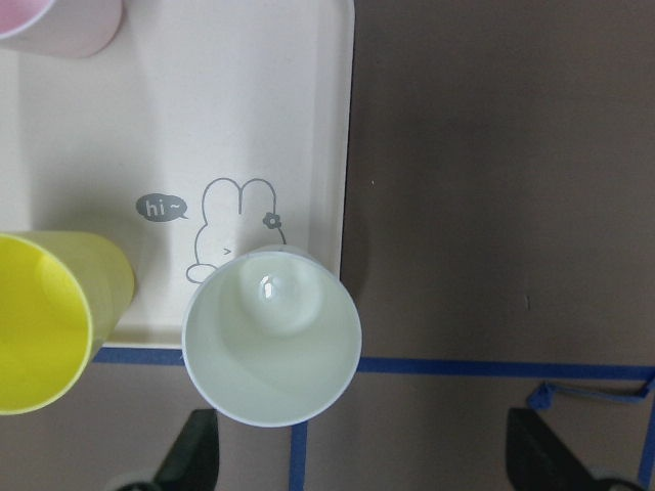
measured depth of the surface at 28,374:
20.8 centimeters
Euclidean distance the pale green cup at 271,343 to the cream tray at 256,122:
11.2 centimeters
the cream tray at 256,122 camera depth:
24.0 centimeters
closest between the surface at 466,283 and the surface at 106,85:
the surface at 106,85
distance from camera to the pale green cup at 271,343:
24.1 centimeters
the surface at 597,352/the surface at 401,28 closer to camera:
the surface at 401,28
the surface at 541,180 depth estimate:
25.9 centimeters
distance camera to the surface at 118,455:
26.7 centimeters
